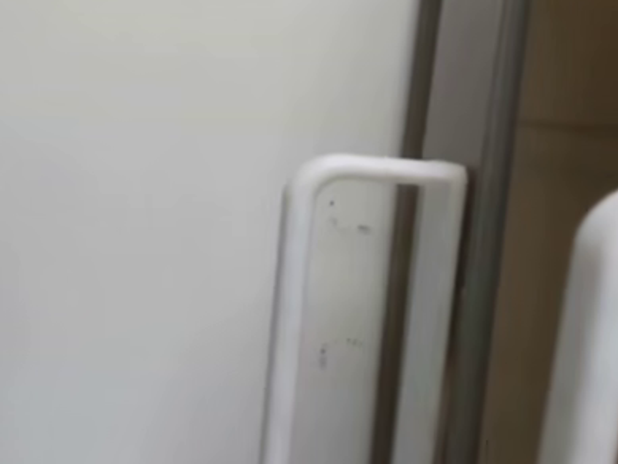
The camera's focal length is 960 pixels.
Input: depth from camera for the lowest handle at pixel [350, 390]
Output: ~0.274 m
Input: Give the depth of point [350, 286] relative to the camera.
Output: ~0.269 m
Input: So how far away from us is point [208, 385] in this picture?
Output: ~0.271 m
